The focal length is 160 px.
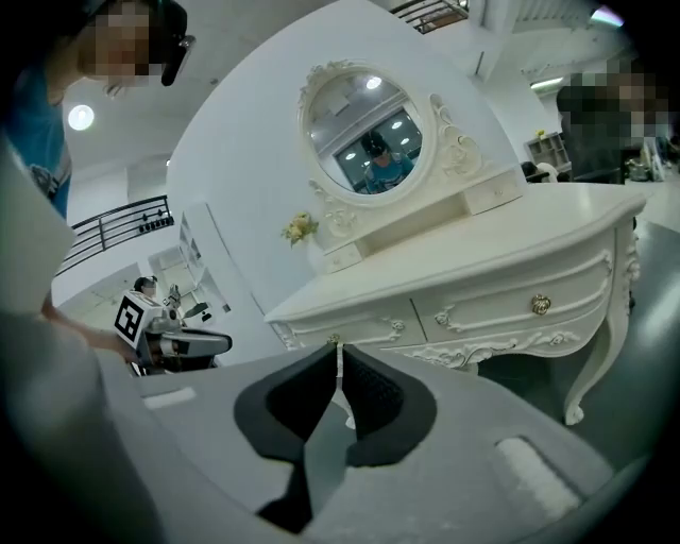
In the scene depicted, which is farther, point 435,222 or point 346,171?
point 346,171

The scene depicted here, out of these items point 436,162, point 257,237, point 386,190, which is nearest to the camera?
point 436,162

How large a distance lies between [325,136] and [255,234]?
76.6 centimetres

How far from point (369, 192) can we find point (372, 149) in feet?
0.568

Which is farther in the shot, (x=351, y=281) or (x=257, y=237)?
(x=257, y=237)

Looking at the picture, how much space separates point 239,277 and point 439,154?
168.6 centimetres

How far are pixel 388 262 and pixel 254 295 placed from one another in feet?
4.614

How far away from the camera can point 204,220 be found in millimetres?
1245

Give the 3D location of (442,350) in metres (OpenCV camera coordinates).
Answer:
(0.205, 0.156, 0.264)

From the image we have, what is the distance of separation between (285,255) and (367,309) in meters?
0.771

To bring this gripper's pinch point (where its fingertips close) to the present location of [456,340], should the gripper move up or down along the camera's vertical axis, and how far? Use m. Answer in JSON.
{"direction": "down", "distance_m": 0.077}

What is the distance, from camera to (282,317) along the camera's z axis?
441 mm

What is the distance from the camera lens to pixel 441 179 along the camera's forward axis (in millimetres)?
426

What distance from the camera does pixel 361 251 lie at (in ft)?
1.862

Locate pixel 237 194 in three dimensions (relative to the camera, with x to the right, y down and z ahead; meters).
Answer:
(-0.722, -0.545, 0.976)

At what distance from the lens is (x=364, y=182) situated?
0.582 meters

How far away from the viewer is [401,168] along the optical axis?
1.631 feet

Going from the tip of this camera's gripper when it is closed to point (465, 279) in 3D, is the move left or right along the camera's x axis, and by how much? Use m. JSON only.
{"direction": "right", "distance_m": 0.189}

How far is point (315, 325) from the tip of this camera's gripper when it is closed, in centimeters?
29.4

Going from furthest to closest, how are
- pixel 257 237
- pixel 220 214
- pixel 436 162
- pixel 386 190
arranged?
1. pixel 220 214
2. pixel 257 237
3. pixel 386 190
4. pixel 436 162

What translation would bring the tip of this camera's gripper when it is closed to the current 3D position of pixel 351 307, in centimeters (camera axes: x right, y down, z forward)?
(3.2, 2.0, 20.7)

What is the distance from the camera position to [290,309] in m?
0.453

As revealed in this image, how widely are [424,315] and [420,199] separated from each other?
41.0cm

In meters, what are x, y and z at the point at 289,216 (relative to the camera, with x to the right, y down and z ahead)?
(-0.261, -0.293, 0.814)

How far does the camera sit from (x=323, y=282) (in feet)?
1.904

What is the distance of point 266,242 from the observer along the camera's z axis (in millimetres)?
1005

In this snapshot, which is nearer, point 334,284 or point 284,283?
point 334,284
